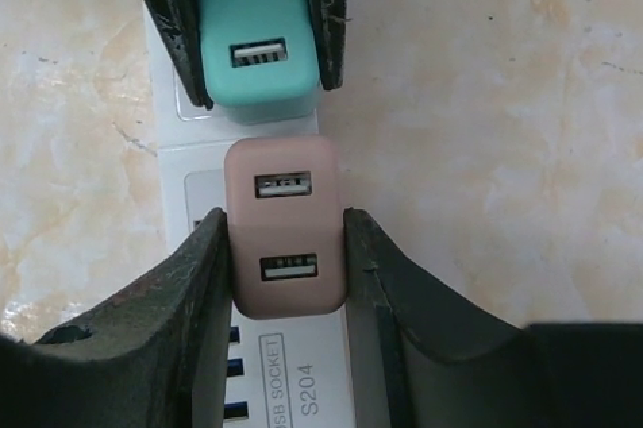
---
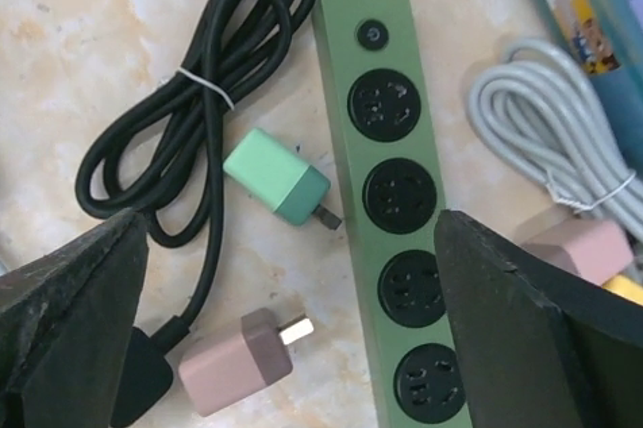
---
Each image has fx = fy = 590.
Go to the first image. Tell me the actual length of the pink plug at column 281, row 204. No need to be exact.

4 cm

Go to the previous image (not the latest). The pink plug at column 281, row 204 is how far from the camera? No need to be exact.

13 cm

